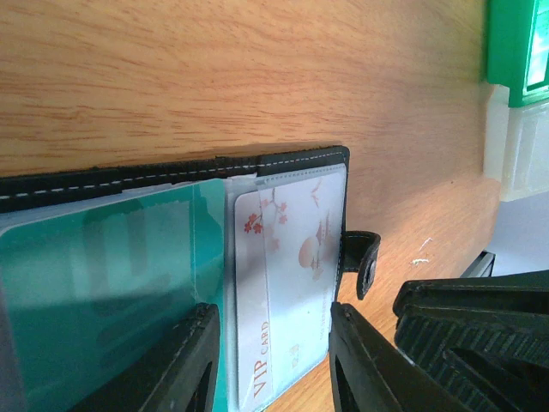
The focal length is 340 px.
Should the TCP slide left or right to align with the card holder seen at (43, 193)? Left.
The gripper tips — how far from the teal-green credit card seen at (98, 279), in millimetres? 49 mm.
